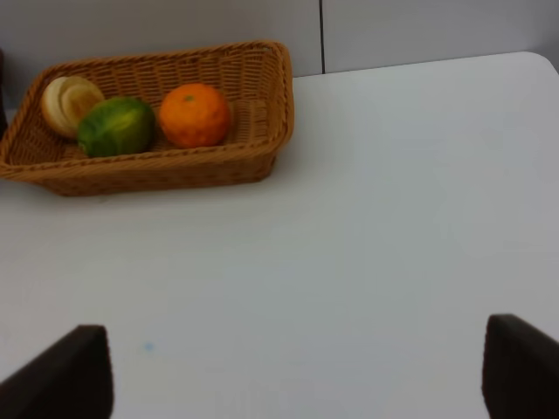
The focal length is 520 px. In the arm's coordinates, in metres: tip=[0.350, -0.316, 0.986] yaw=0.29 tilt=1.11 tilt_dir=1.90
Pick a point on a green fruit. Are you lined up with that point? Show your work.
Green fruit: pixel (119, 127)
Spot straight below the gripper: below the picture
Error right in the picture ~ -0.176 m
Error up in the picture ~ 0.352 m
Picture right, in the arm's axes = (cos(yaw), sin(yaw)) = (cos(0.29), sin(0.29)) = (0.958, 0.286)
Picture up, in the arm's axes = (-sin(yaw), cos(yaw)) = (-0.286, 0.958)
Move = error right * picture right + error up * picture up = -0.176 * (0.958, 0.286) + 0.352 * (-0.286, 0.958) = (-0.269, 0.287) m
New position = tip + move = (0.350, -0.316) + (-0.269, 0.287) = (0.081, -0.029) m
Distance to move = sqrt((-0.269)**2 + 0.287**2) = 0.393 m
Lined up (within 0.02 m)? 0.393 >= 0.02, so no
